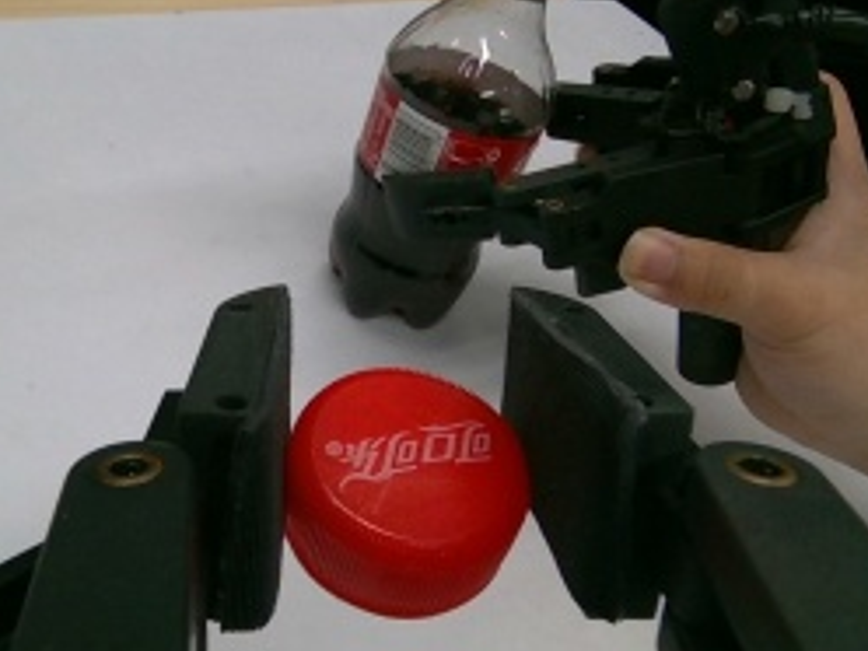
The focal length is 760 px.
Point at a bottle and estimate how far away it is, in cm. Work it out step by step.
Position in the image: (456, 110)
Opposite edges: (376, 94), (533, 143)
Span in the image = sqrt((533 - 376)**2 + (143 - 94)**2) = 164 px
Actual span ~ 5.5 cm
Depth = focal length * actual span / span in the image = 760 * 5.5 / 164 = 25.5 cm
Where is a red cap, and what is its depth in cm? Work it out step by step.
Position in the image: (404, 467)
Opposite edges: (407, 372), (407, 617)
Span in the image = 617 - 372 = 245 px
Actual span ~ 3.3 cm
Depth = focal length * actual span / span in the image = 760 * 3.3 / 245 = 10.2 cm
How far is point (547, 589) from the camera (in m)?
0.263
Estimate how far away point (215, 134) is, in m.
0.372
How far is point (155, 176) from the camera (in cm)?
34.3
